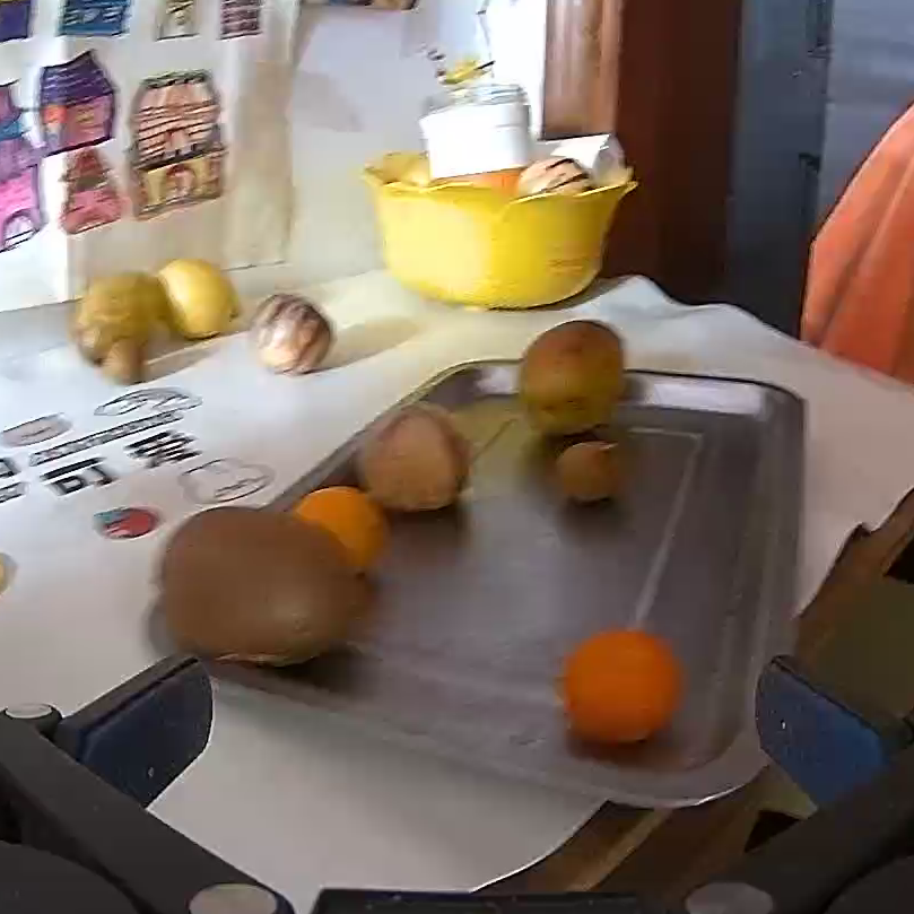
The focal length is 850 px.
* **depth at the small brown fruit at (414, 458):** 33.7 cm
* **farther from viewpoint the yellow bowl at (458, 243) vs the metal tray at (495, 585):** the yellow bowl
* **the small brown fruit at (414, 458) - width:** 4.6 cm
* **true distance the metal tray at (495, 585) to the small brown fruit at (414, 458):** 6.5 cm
